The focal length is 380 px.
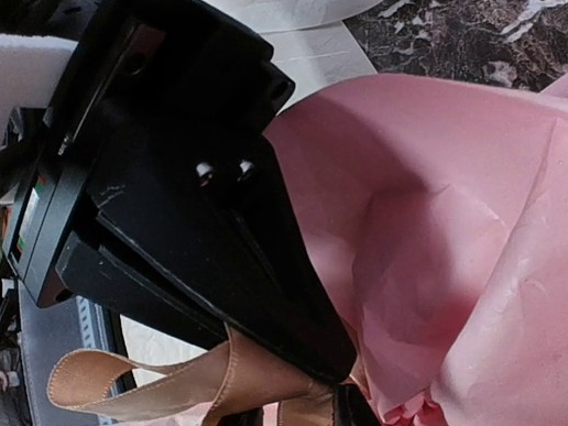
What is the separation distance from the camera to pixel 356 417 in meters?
0.074

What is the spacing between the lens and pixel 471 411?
0.078m

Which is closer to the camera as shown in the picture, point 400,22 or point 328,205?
point 328,205

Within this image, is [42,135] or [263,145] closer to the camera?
[42,135]

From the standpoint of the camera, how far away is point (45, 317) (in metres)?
0.492

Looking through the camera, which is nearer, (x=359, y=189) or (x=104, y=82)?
(x=104, y=82)

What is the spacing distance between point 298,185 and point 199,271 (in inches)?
2.40

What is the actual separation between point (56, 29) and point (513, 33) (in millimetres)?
183

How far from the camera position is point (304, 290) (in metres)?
0.101

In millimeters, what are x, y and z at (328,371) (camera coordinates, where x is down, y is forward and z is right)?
(38, 85, 11)

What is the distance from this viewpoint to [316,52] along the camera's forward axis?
212 mm

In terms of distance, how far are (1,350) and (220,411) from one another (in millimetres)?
1079

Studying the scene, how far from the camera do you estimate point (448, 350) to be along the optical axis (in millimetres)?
94

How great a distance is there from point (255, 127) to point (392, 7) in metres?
0.126

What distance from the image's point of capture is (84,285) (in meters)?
0.089

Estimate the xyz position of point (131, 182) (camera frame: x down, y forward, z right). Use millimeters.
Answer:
(-6, 75, -32)

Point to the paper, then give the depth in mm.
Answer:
[483,252], 89 mm

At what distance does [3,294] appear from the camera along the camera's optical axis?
692 millimetres
